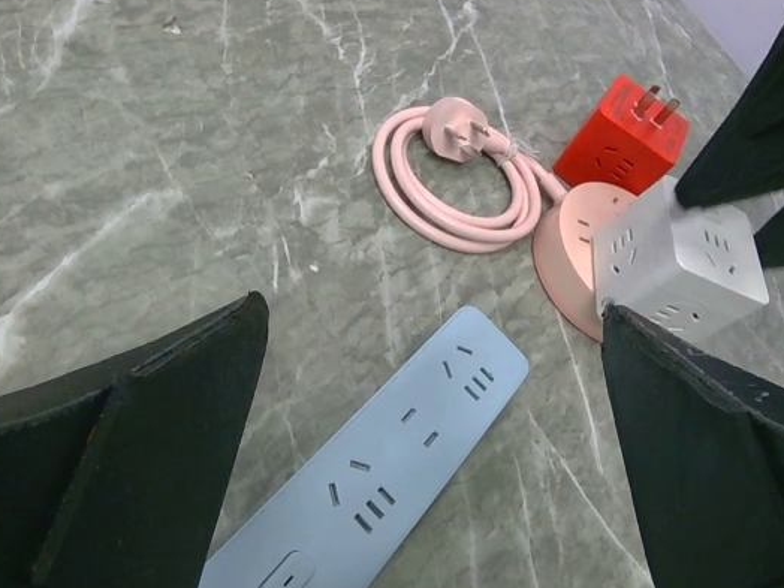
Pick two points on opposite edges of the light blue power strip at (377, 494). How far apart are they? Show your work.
True size ≈ 4.3 cm
Edges: (326, 443), (412, 528)
Size in pixels = √((412 - 326)² + (528 - 443)²) = 121 px
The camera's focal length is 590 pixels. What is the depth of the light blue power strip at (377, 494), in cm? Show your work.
Depth = focal length · true size / size in pixels = 590 · 4.3 / 121 = 21.0 cm
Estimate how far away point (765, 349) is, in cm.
40.7
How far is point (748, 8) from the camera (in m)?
0.668
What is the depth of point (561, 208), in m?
0.335
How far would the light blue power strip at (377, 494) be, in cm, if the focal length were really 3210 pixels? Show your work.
Depth = focal length · true size / size in pixels = 3210 · 4.3 / 121 = 114.1 cm
